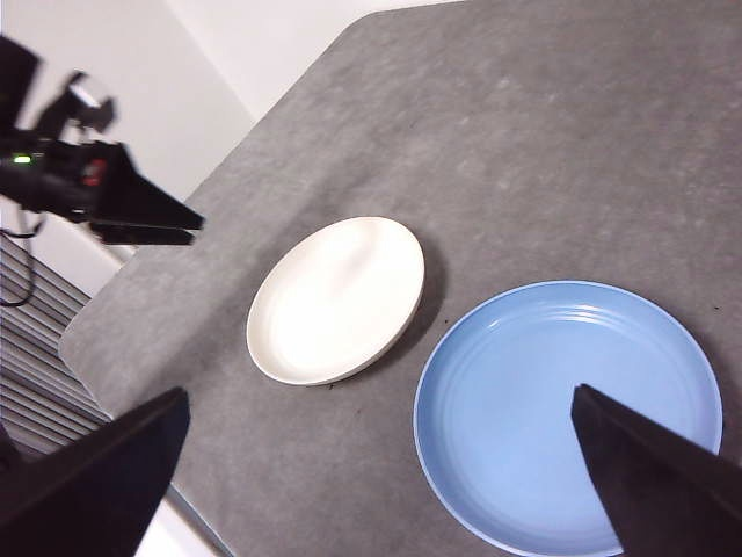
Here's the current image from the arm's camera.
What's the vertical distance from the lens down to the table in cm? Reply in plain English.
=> It's 36.9 centimeters up.
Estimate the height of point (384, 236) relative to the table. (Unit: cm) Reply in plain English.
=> It's 1.6 centimeters up.
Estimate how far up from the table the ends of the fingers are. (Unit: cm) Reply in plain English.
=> I'd estimate 26.7 centimeters.
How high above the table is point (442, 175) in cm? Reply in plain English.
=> Its height is 0.0 centimeters.
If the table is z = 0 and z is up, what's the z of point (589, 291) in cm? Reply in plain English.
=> It's 2.1 centimeters up.
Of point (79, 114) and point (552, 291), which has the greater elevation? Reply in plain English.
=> Point (79, 114) is higher.
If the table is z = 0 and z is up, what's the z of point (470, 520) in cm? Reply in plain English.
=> Its height is 1.6 centimeters.
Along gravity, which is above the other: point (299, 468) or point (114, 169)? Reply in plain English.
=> It's point (114, 169).
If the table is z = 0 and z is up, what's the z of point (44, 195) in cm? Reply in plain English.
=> Its height is 25.0 centimeters.
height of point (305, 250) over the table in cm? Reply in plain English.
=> Its height is 1.7 centimeters.
